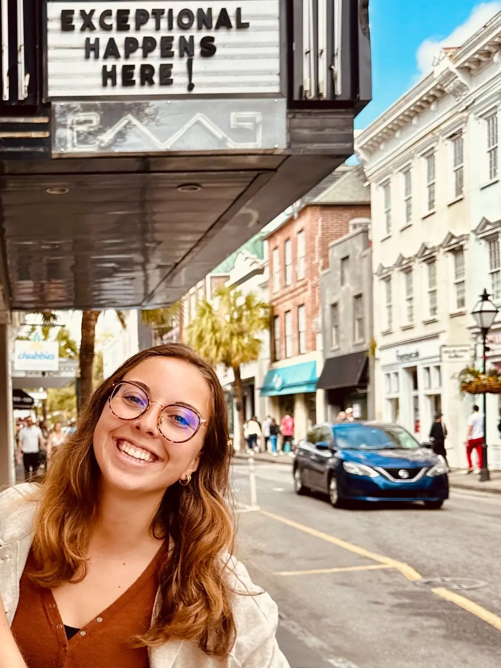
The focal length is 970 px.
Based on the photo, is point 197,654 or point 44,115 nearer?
point 197,654

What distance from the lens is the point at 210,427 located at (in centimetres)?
269

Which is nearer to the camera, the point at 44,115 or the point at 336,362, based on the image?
the point at 44,115

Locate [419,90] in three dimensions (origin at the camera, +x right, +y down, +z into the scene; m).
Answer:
(5.84, -8.42, 33.55)

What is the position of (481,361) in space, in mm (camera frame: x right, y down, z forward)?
(6926, 828, 29213)

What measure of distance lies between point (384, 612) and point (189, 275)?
7098 millimetres

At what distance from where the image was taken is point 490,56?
29.1 metres

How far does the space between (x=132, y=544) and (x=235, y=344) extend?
47.6 metres

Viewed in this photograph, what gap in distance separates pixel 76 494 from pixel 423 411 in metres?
31.4

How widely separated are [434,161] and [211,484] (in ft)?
105

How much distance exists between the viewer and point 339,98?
7691 mm

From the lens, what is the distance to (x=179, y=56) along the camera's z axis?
7.74 m

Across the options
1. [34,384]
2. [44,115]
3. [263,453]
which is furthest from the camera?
[263,453]

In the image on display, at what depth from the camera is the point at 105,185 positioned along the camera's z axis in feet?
28.3

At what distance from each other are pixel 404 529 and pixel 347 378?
27.3 m

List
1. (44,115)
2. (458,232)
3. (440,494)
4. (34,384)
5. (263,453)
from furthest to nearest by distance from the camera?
(263,453), (34,384), (458,232), (440,494), (44,115)

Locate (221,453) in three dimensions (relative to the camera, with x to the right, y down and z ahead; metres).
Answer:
(-0.08, 0.34, 2.76)

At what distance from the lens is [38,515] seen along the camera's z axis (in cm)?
257

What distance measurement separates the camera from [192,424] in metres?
2.58

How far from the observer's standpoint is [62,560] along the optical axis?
2.45 meters

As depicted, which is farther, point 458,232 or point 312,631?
point 458,232

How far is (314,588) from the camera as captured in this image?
31.9 feet

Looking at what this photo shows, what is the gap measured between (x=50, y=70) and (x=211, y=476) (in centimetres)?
563
